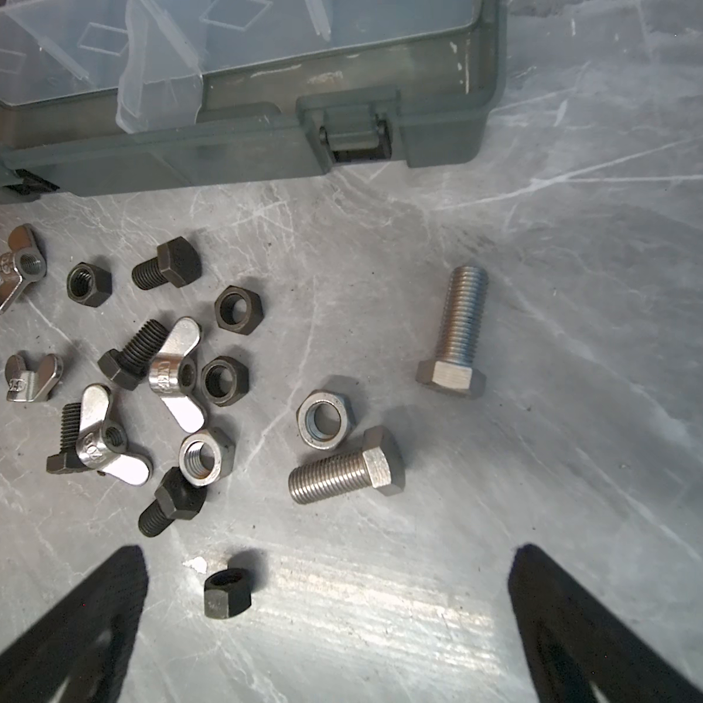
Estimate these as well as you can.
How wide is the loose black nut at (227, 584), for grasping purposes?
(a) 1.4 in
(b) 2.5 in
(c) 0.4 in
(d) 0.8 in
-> d
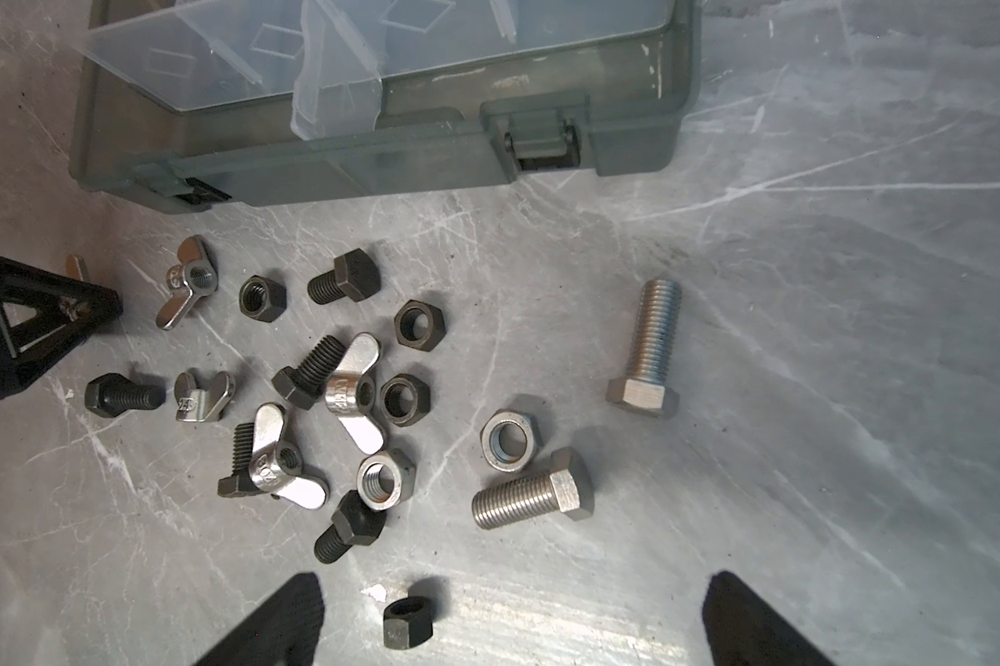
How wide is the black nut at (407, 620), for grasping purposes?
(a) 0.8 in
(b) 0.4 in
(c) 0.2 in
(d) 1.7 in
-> a
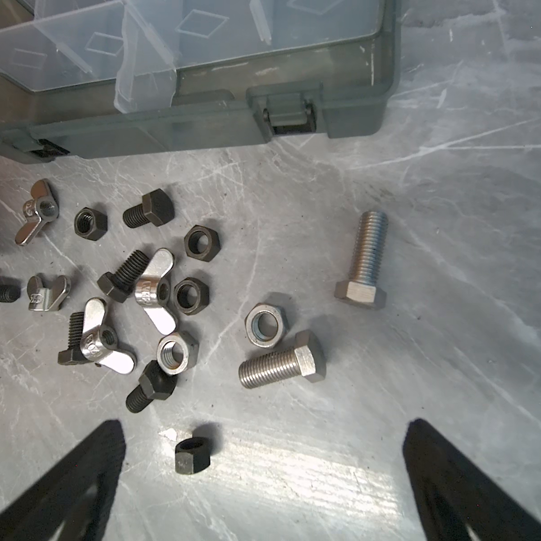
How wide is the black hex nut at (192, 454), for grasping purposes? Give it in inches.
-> 0.8 in.
